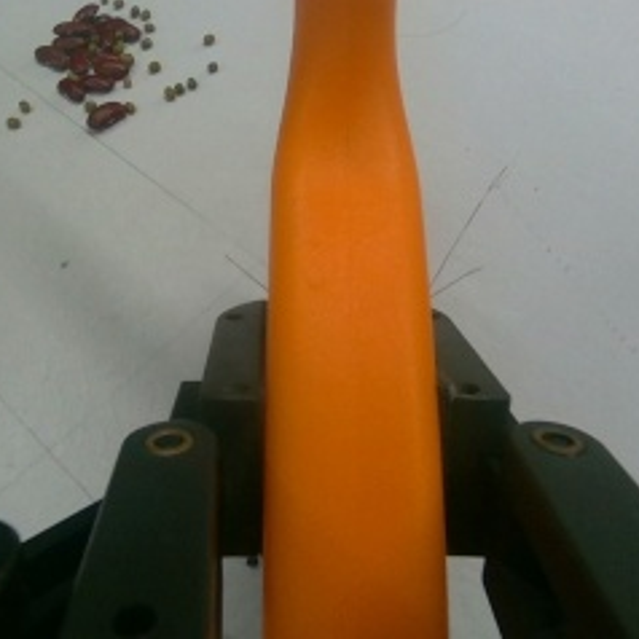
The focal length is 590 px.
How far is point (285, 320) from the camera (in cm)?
8.0
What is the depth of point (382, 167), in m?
0.087
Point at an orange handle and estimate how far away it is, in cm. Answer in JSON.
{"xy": [353, 465], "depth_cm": 7.2}
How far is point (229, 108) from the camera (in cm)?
24.5
